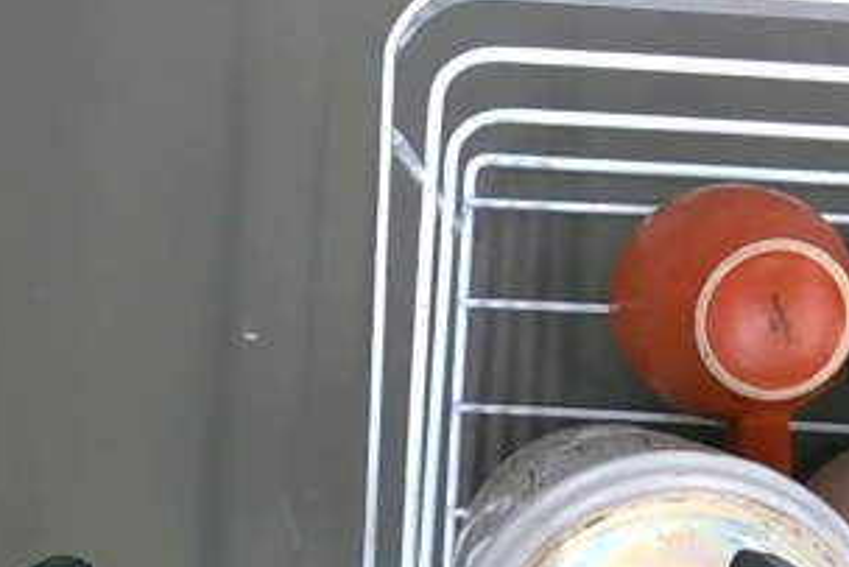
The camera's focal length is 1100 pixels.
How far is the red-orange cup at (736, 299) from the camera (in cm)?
27.4
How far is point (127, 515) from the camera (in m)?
0.342
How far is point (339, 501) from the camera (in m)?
0.339
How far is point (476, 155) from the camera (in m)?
0.335
